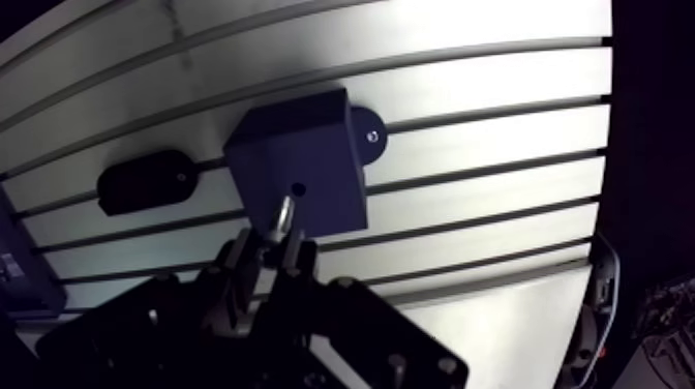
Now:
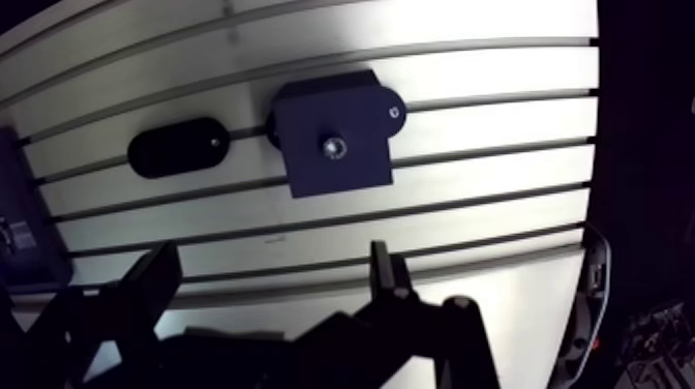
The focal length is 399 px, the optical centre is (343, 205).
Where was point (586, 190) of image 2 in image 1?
[595, 205]
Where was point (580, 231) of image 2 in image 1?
[588, 245]
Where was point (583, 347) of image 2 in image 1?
[589, 357]
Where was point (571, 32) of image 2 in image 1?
[581, 32]
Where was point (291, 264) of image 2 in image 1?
hidden
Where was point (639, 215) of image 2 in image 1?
[654, 190]
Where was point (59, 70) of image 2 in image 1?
[21, 107]
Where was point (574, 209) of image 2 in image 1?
[581, 224]
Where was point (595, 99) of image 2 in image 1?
[607, 107]
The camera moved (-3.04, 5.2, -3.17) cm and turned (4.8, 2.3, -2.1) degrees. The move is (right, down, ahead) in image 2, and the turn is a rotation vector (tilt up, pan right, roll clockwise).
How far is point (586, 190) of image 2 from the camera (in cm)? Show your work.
Same point in image 1: (595, 205)
Lens distortion: too large to triangulate
Depth ≈ 36.9 cm
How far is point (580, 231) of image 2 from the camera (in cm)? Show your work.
Same point in image 1: (588, 245)
Lens distortion: too large to triangulate
Depth ≈ 39.1 cm
